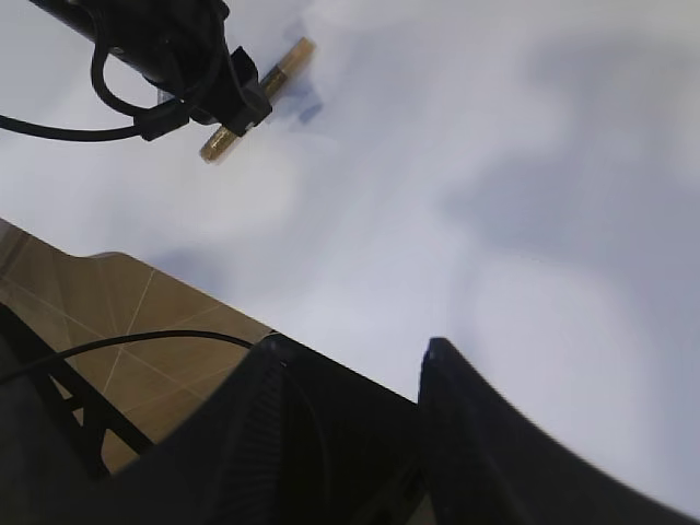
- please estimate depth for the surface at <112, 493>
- 6.5 centimeters.
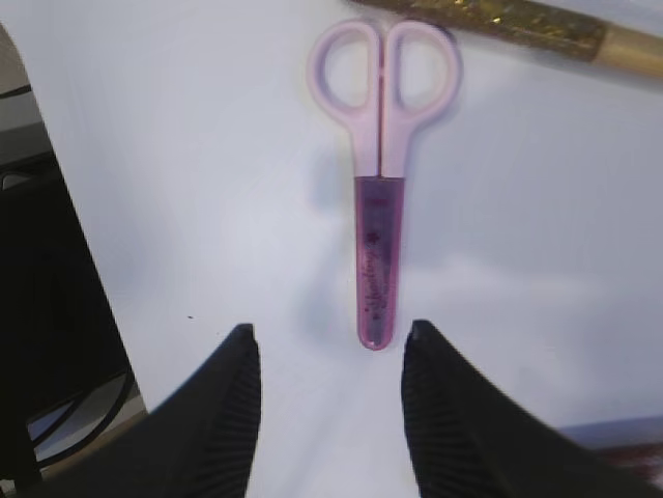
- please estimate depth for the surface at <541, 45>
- 17.1 centimeters.
